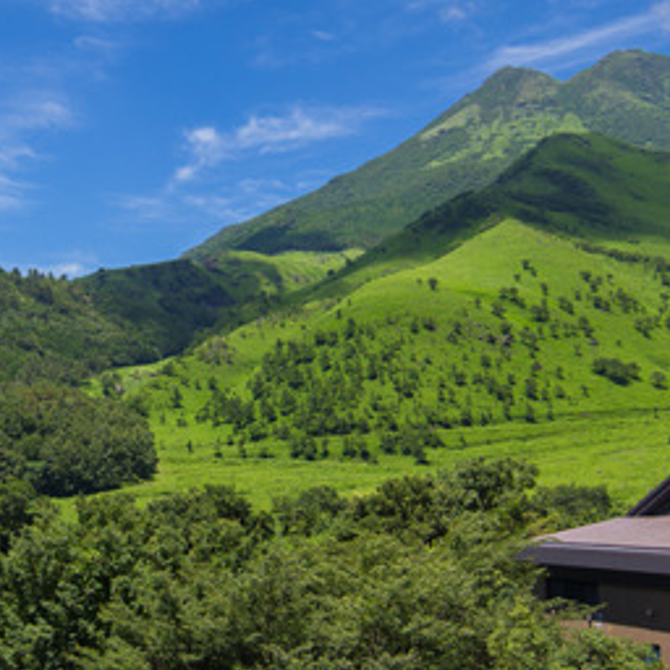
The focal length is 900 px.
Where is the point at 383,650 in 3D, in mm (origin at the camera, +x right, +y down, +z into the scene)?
(1097, 6874, 19025)

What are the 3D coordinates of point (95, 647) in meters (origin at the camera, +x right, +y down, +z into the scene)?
(-5.81, 7.93, 23.20)

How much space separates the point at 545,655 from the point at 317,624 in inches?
196

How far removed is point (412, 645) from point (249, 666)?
11.9 feet

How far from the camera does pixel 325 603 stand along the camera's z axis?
809 inches

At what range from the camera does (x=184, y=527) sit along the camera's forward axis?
2007 inches

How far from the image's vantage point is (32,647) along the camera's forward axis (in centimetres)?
2257

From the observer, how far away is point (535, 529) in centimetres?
5083

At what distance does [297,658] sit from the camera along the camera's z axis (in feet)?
59.9

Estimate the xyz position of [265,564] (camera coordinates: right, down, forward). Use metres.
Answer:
(-1.51, 5.43, 21.09)

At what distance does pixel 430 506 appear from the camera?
2060 inches

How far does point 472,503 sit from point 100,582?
32.5 m

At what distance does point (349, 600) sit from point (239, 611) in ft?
7.94

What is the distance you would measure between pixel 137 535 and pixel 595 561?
14.9 metres

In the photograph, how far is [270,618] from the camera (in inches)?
788

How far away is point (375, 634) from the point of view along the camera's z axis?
19.4 meters

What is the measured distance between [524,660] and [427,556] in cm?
1219

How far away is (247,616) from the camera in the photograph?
65.4 ft
